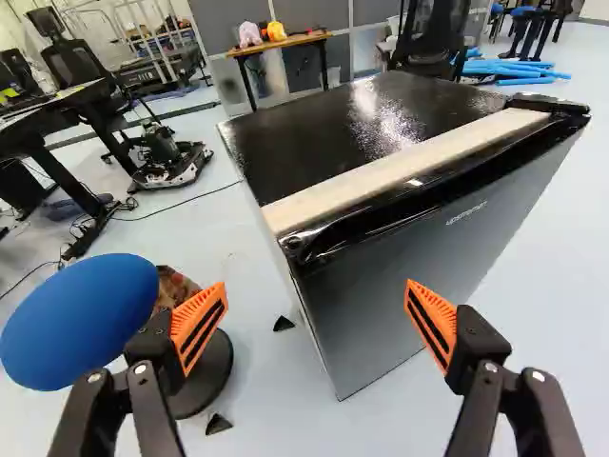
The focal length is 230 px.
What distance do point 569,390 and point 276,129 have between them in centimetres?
115.0

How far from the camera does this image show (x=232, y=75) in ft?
9.044

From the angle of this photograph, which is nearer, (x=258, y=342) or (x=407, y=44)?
(x=258, y=342)

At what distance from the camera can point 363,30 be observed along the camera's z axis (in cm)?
259.4

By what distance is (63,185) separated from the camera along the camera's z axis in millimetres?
1367

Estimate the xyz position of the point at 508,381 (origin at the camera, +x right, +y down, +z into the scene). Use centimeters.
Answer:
(9.0, 6.7, 10.3)

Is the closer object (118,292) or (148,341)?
(148,341)

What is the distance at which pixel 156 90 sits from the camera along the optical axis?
4428 millimetres

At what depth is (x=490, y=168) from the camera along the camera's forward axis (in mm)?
270

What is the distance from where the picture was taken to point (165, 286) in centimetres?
90.7

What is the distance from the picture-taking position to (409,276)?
0.340 metres

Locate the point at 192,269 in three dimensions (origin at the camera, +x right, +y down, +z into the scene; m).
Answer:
(-0.673, 0.183, 1.258)

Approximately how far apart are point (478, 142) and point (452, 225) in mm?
109

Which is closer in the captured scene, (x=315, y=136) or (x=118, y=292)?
(x=315, y=136)

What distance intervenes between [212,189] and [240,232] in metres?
0.635

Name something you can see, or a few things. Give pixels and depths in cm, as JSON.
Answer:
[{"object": "closed fridge", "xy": [381, 287], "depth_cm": 31.9}]

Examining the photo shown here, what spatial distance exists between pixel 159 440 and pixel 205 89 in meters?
5.689

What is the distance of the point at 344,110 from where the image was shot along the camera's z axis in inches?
16.37
